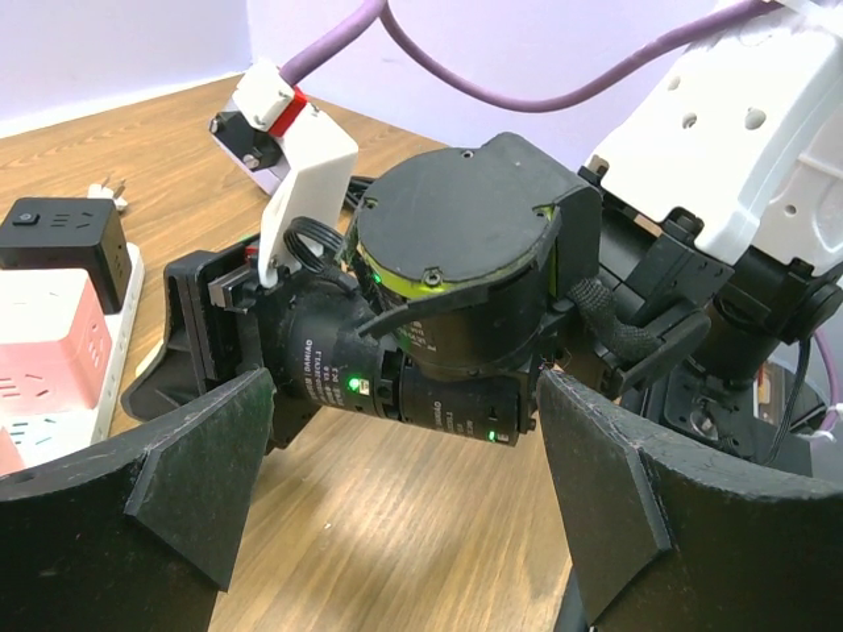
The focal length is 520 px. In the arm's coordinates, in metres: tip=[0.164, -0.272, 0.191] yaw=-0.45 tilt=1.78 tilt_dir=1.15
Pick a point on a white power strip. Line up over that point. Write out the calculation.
White power strip: at (45, 437)
Going straight down, the gripper lands at: (364, 631)
Error right in the image ~ -0.185 m
Error up in the image ~ 0.075 m
Image right, in the arm's axes = (cos(yaw), sin(yaw)) = (cos(-0.45), sin(-0.45)) = (0.900, -0.435)
Image up, in the arm's axes = (-sin(yaw), cos(yaw)) = (0.435, 0.900)
Move = error right * image right + error up * image up = -0.185 * (0.900, -0.435) + 0.075 * (0.435, 0.900) = (-0.134, 0.148) m
Goal = tip + move = (0.164, -0.272) + (-0.134, 0.148) = (0.030, -0.124) m
Length of the move = sqrt((-0.134)**2 + 0.148**2) = 0.200 m
Lined up before the move (within 0.02 m)? 0.200 >= 0.02, so no
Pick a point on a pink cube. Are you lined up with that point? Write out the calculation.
Pink cube: at (54, 332)
Going straight down, the gripper lands at: (364, 631)
Error right in the image ~ -0.175 m
Error up in the image ~ 0.098 m
Image right, in the arm's axes = (cos(yaw), sin(yaw)) = (cos(-0.45), sin(-0.45)) = (0.900, -0.435)
Image up, in the arm's axes = (-sin(yaw), cos(yaw)) = (0.435, 0.900)
Move = error right * image right + error up * image up = -0.175 * (0.900, -0.435) + 0.098 * (0.435, 0.900) = (-0.115, 0.164) m
Goal = tip + move = (0.164, -0.272) + (-0.115, 0.164) = (0.049, -0.108) m
Length of the move = sqrt((-0.115)**2 + 0.164**2) = 0.200 m
Lined up (within 0.02 m)? 0.200 >= 0.02, so no
